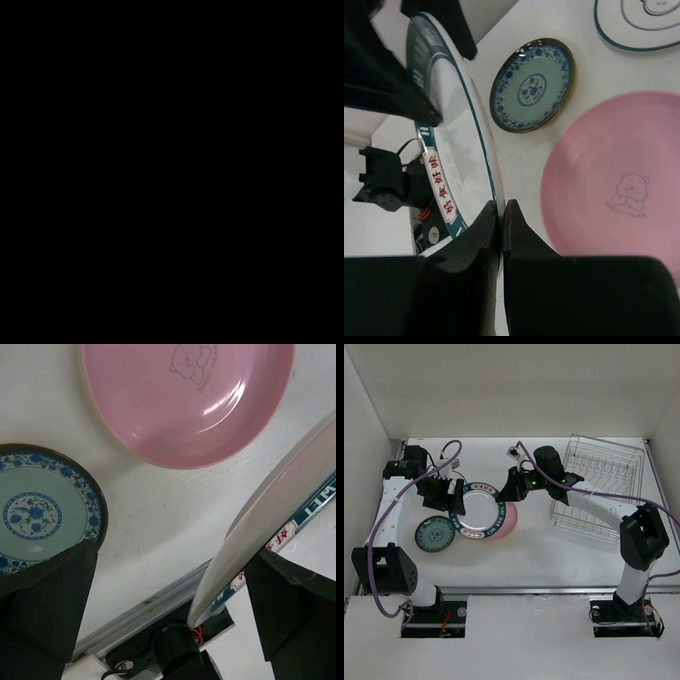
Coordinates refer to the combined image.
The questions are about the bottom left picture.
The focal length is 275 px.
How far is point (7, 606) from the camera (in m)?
0.075
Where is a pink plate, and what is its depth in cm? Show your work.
Pixel: (226, 400)
Endpoints: (95, 406), (276, 406)
Size in pixels = 276 - 95 = 181 px
Physical size ≈ 18.1 cm
Distance from the camera = focal length × physical size / size in pixels = 275 × 18.1 / 181 = 27.5 cm
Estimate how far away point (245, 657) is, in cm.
53.9
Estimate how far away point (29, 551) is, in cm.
29.1
